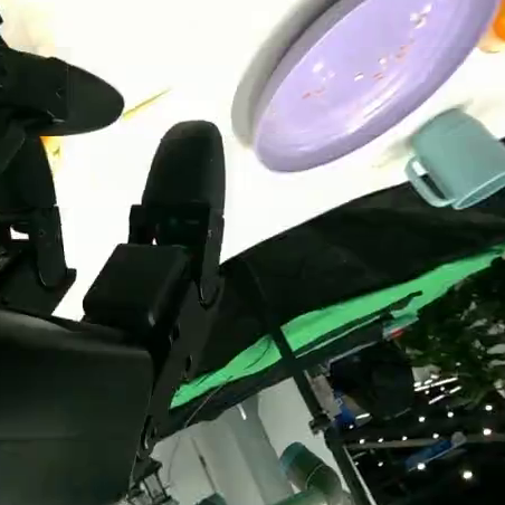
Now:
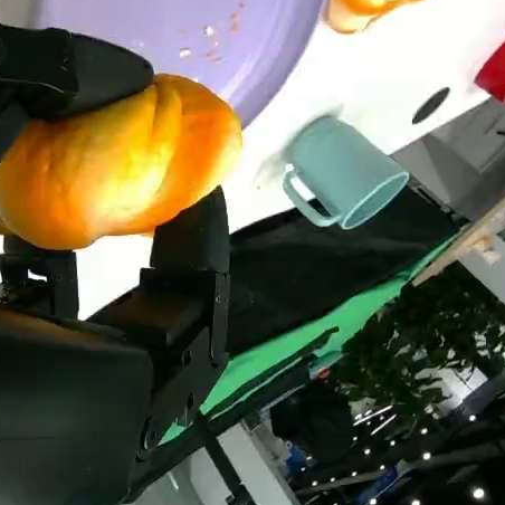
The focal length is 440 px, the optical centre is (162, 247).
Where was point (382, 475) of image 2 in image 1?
[435, 443]
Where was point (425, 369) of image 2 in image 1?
[500, 344]
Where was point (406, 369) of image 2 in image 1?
[478, 342]
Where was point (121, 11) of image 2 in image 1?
[327, 54]
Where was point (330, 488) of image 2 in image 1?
[377, 448]
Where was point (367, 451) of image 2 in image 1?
[421, 419]
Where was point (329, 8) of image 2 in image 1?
[481, 33]
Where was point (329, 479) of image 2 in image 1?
[377, 439]
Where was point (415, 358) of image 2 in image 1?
[490, 332]
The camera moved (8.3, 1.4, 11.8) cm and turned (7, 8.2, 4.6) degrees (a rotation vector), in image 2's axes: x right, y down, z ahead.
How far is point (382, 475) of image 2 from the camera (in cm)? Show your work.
Match in image 1: (435, 443)
Lens distortion: small
Corrected for the turn = (435, 443) rotated by (-7, -8.2, -4.6) degrees = (383, 472)
Shift in y = 472 - 475 = -3 px, too small to triangulate
Depth by eye ≈ 494.4 cm
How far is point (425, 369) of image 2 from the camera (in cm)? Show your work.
Match in image 1: (500, 344)
Lens distortion: too large to triangulate
Depth by eye ≈ 333.9 cm
